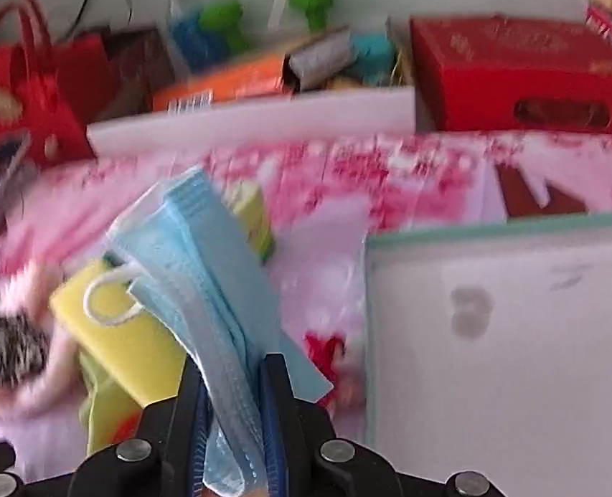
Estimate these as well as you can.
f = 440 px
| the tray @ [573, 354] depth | 239 mm |
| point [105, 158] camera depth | 534 mm |
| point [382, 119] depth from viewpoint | 469 mm |
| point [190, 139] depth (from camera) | 505 mm |
